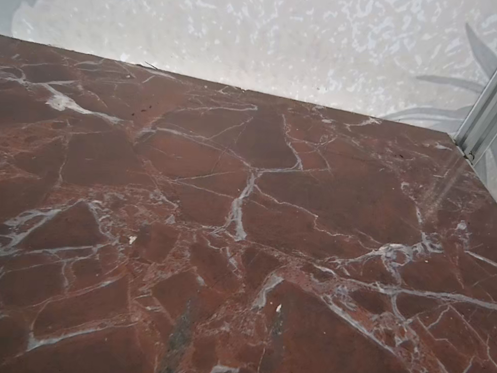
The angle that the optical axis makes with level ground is 38°.
